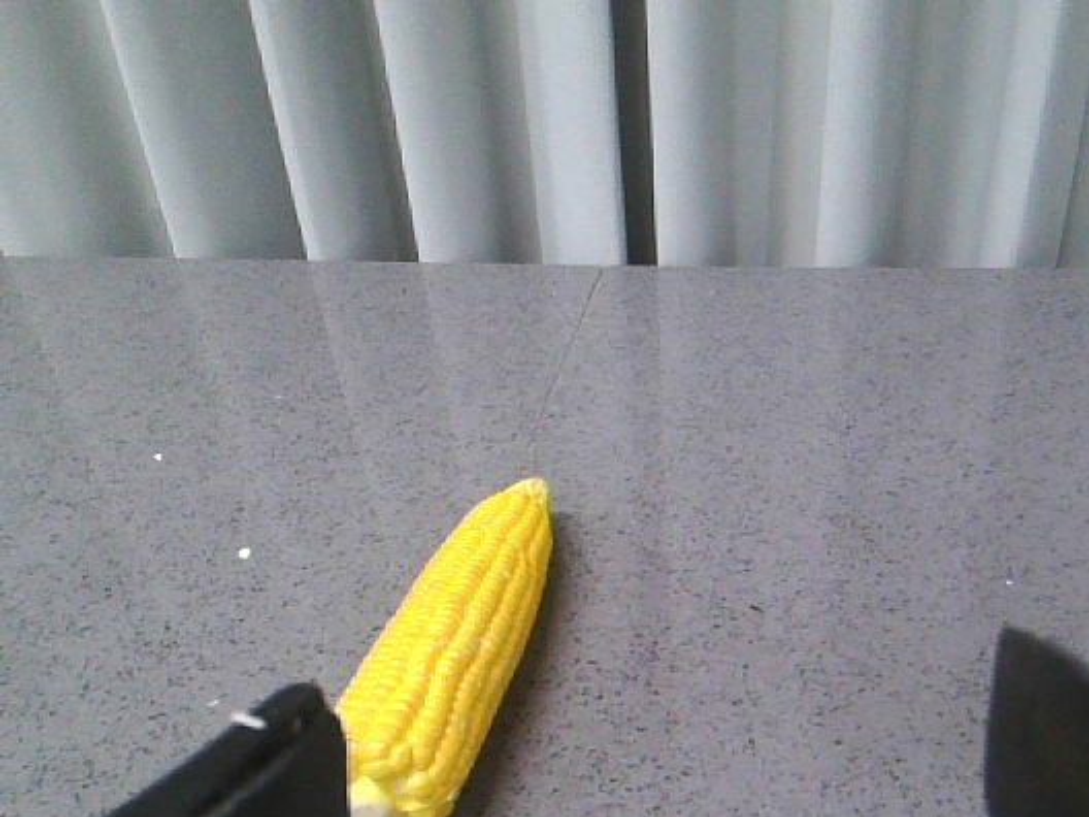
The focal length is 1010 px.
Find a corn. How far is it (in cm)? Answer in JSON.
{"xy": [454, 661], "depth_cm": 33.4}
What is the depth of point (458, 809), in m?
0.342
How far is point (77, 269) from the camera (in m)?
0.755
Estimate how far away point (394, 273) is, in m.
0.729
